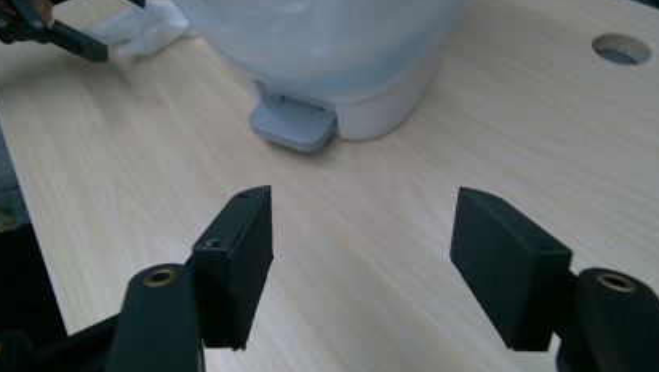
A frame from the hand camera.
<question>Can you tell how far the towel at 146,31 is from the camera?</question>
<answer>38.2 centimetres.</answer>
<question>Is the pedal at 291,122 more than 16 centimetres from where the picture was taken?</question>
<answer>Yes.</answer>
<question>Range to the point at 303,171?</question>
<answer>28.5 centimetres.</answer>
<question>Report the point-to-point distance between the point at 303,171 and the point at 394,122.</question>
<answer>8.6 centimetres.</answer>
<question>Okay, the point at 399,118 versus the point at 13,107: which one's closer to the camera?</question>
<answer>The point at 399,118.</answer>
